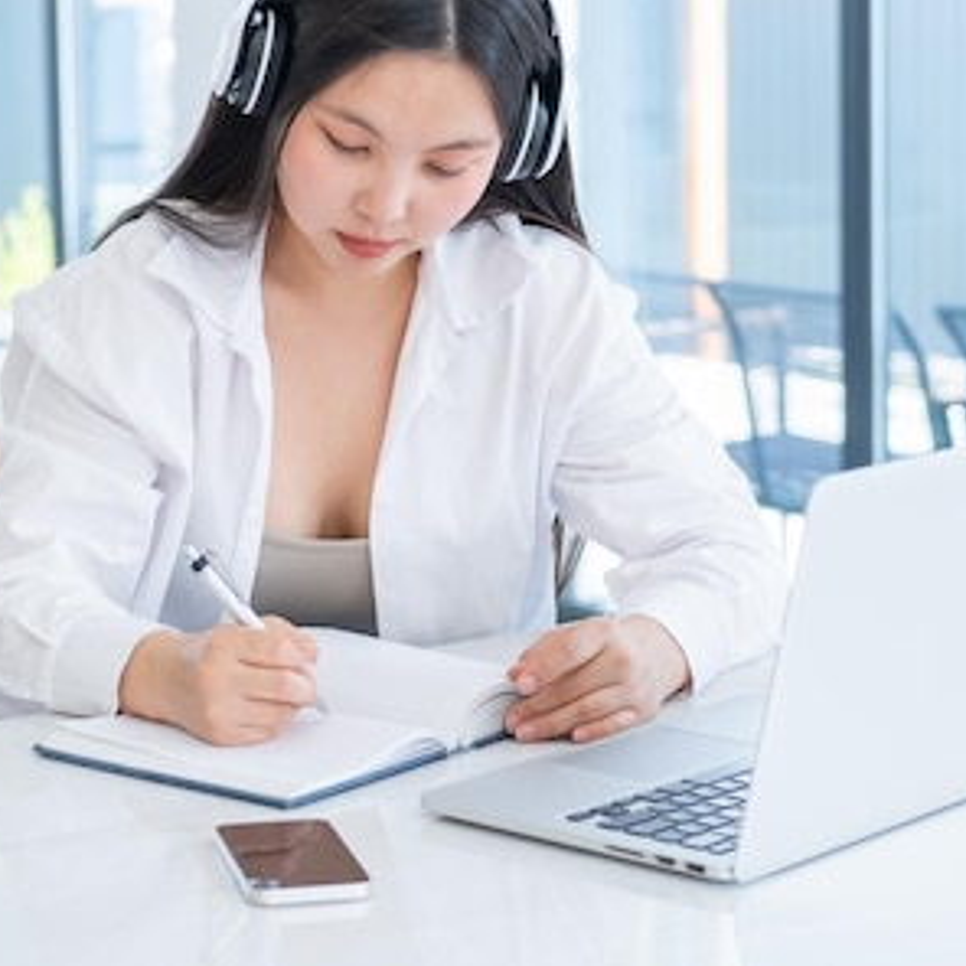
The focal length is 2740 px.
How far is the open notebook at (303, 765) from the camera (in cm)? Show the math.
Endpoints: (36, 750), (513, 693)
Physical span ≈ 30.6 cm
Apparent span = √((513 − 36)² + (750 − 693)²) = 480 px
Depth = focal length × physical span / apparent span = 2740 × 30.6 / 480 = 174.7 cm
